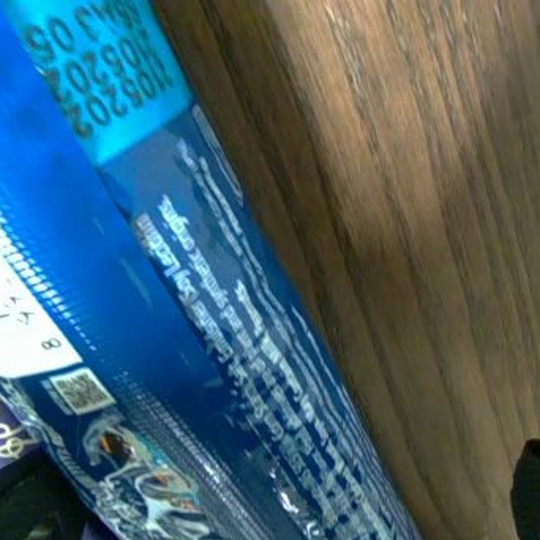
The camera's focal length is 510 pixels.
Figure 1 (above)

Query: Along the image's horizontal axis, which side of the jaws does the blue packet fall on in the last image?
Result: left
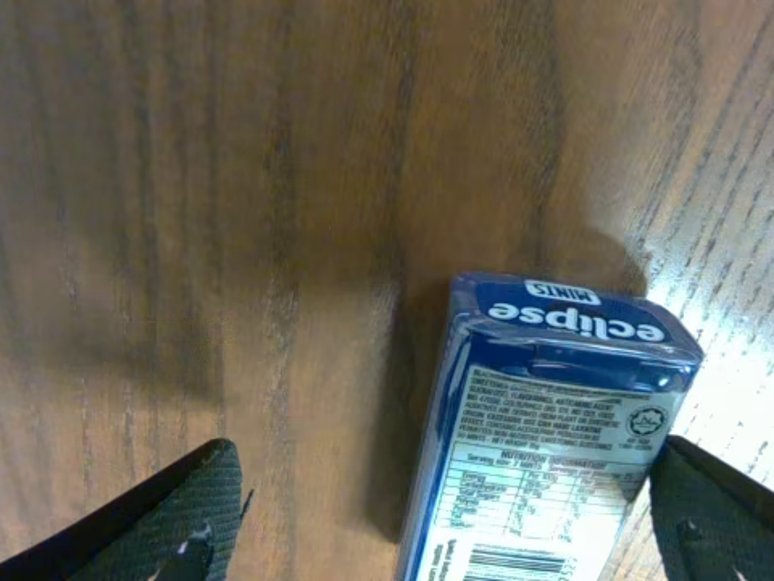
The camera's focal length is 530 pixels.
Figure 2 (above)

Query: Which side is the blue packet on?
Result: right
